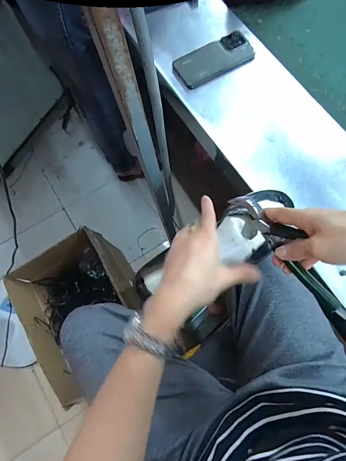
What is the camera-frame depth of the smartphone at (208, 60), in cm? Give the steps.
Opposite edges: (177, 78), (249, 42)
Physical span across the line of sight ≈ 17.3 cm
Span in the image = √((249 − 177)² + (78 − 42)²) = 80 px
Focal length ≈ 290 px
Distance = focal length × physical span ÷ span in the image = 290 × 17.3 ÷ 80 = 62.7 cm
